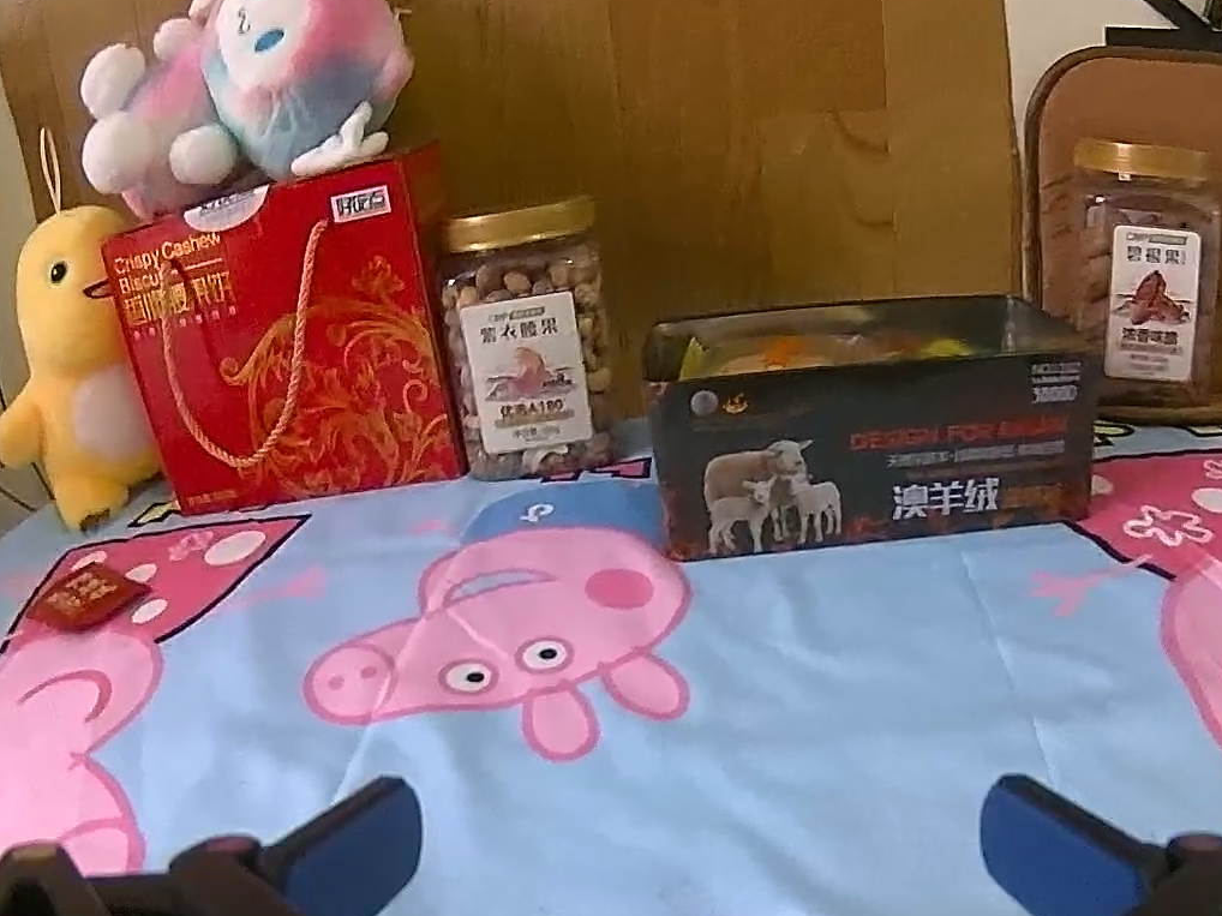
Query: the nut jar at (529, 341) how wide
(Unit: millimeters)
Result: 92
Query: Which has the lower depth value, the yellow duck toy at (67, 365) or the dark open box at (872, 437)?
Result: dark open box
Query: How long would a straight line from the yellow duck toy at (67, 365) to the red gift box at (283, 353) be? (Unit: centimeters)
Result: 17.4
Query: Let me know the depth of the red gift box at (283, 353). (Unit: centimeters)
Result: 47.1
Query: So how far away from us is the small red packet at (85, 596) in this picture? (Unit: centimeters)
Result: 41.8
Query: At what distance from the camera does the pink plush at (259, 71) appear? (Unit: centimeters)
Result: 39.8
